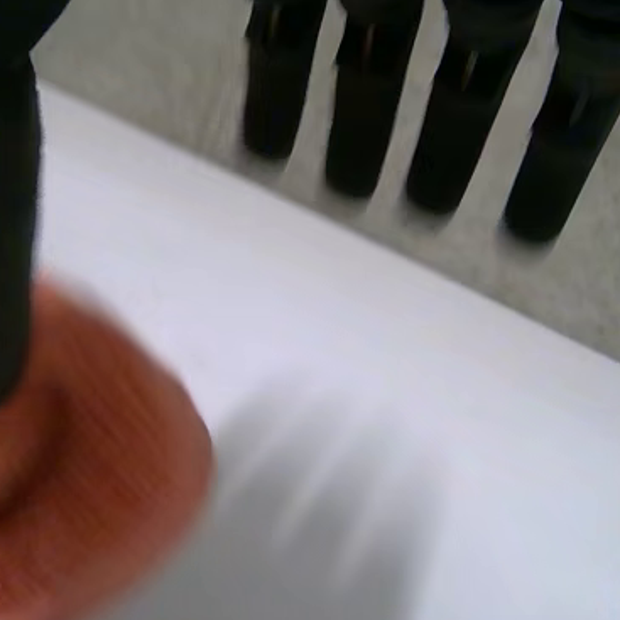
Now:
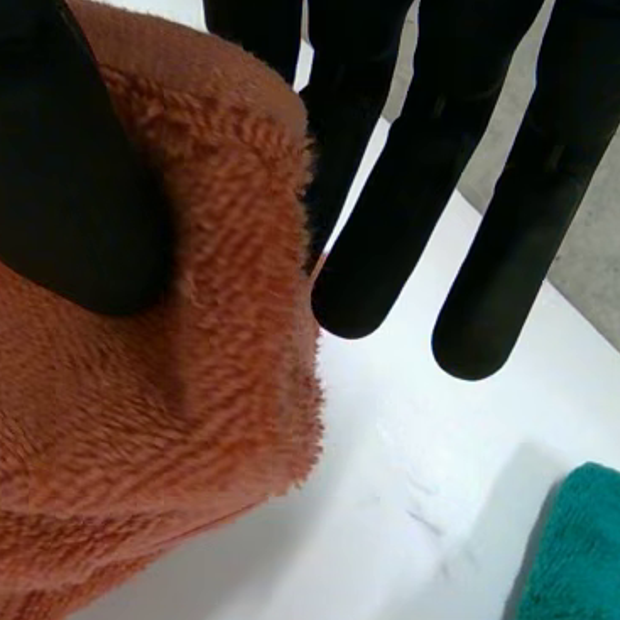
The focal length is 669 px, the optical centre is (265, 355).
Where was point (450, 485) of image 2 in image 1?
out of view
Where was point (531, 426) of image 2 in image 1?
out of view
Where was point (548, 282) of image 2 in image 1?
[601, 355]
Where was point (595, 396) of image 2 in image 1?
out of view
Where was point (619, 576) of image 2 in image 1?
out of view
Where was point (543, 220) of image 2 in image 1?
moved
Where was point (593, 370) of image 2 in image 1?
out of view
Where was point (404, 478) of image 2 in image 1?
out of view
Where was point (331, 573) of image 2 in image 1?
out of view
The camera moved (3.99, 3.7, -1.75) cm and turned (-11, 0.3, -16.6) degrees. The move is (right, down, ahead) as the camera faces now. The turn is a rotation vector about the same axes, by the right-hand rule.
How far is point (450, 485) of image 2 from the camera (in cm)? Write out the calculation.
In image 1: out of view, so can't triangulate
Estimated depth ≈ 29.3 cm
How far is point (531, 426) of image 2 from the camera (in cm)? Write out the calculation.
In image 1: out of view, so can't triangulate
Estimated depth ≈ 37.9 cm
